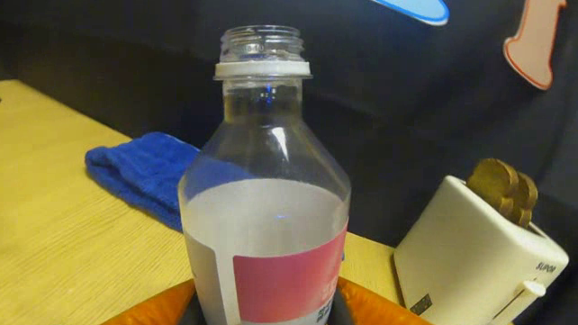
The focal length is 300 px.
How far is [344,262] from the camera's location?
0.352m

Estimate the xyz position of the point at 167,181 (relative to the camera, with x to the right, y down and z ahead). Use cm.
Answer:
(-14.1, 2.6, 31.3)

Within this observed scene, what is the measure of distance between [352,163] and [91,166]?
1.152 ft

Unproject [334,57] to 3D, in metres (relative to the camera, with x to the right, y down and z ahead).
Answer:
(0.063, -0.158, 0.355)

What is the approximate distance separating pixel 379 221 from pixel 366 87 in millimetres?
233

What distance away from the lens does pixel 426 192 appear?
41.1 cm

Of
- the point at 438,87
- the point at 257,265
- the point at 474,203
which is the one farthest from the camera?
the point at 438,87

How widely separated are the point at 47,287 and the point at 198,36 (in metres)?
0.386

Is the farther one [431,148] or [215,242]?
[431,148]

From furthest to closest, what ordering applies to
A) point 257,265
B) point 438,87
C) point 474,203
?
point 438,87 → point 474,203 → point 257,265

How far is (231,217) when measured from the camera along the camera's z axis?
76 mm

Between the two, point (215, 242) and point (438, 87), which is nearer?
point (215, 242)

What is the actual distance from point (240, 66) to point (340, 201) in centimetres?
5.6

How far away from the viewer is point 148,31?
14.02 inches

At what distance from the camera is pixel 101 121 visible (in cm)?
43.1

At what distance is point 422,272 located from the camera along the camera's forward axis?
0.917ft

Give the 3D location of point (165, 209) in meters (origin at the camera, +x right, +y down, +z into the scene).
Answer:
(-0.132, 0.058, 0.285)

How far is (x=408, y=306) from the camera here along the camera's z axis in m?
0.261

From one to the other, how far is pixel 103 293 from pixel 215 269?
164 millimetres

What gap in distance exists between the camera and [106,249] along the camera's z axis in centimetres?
20.9

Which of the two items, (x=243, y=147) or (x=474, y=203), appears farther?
(x=474, y=203)

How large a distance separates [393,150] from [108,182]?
0.381m

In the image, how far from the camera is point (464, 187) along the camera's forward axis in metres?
0.290
